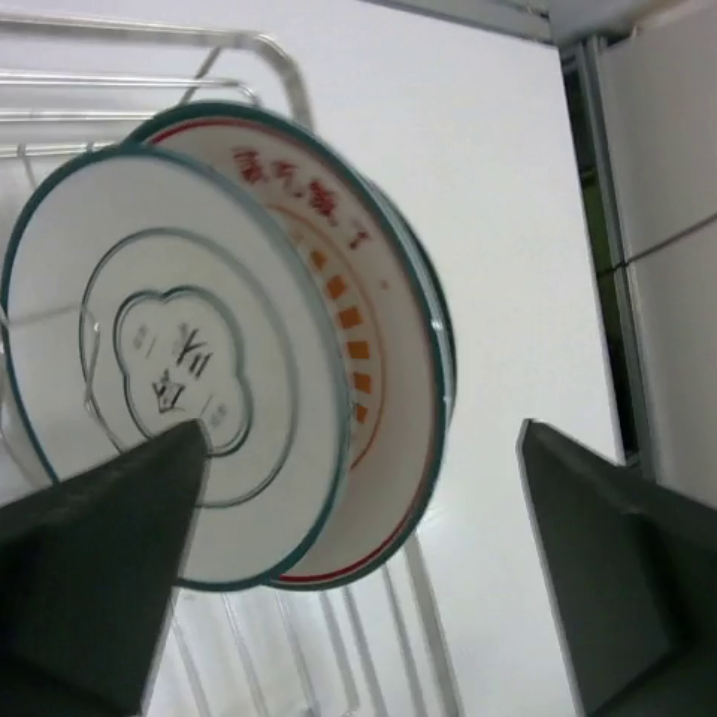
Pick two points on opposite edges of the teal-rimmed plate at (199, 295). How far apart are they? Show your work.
Real size ≈ 16.4 cm
Edge pixels: (77, 158), (274, 574)
Size in the image = √((274 - 77)² + (574 - 158)²) = 460 px
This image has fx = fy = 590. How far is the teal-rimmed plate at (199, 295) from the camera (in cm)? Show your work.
Distance = focal length × real size / size in the image = 590 × 16.4 / 460 = 21.0 cm
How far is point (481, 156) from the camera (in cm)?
52.1
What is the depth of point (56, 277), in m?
0.239
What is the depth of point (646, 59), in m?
0.753
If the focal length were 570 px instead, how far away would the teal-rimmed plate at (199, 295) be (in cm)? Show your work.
Distance = focal length × real size / size in the image = 570 × 16.4 / 460 = 20.3 cm
